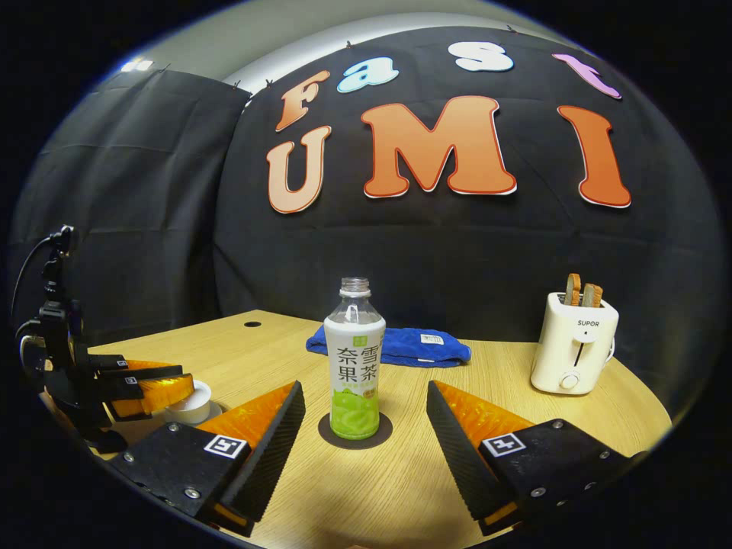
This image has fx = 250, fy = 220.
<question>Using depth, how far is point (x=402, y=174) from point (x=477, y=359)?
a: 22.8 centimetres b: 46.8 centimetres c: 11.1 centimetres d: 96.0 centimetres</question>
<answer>b</answer>
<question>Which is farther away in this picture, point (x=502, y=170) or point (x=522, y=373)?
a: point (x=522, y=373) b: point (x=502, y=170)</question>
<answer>b</answer>
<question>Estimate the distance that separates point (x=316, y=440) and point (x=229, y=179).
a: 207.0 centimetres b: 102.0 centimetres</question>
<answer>b</answer>
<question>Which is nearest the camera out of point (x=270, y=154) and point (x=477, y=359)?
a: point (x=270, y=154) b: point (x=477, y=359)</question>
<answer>b</answer>
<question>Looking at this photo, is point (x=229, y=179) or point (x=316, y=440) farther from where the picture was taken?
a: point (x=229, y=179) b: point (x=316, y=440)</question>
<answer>a</answer>
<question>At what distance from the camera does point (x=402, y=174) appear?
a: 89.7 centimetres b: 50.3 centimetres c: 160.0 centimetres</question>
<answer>b</answer>
